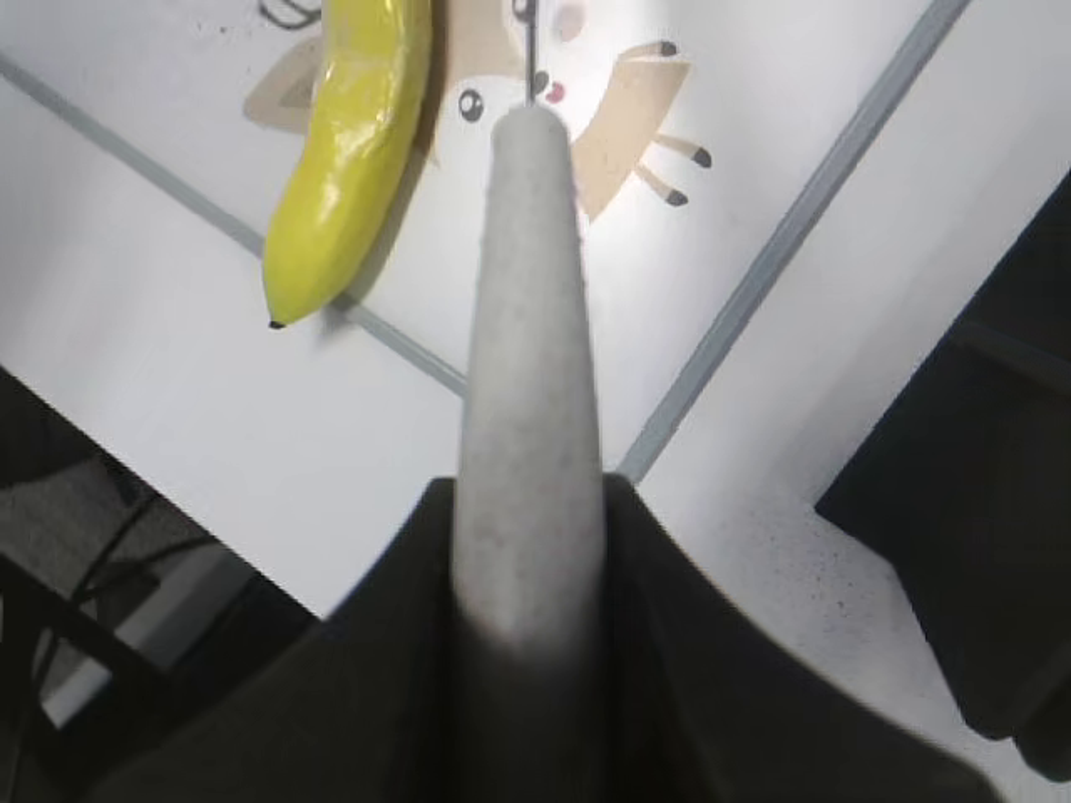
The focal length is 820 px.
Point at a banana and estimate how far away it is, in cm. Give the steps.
Pixel: (377, 40)
Opposite edges: (303, 151), (401, 176)
Apparent size = √((401 − 303)² + (176 − 151)²) = 101 px
Actual size ≈ 3.4 cm
Distance from the camera = focal length × actual size ÷ apparent size = 820 × 3.4 ÷ 101 = 27.6 cm
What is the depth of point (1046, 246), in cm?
26.0
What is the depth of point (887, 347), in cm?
27.9
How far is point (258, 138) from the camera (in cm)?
32.6
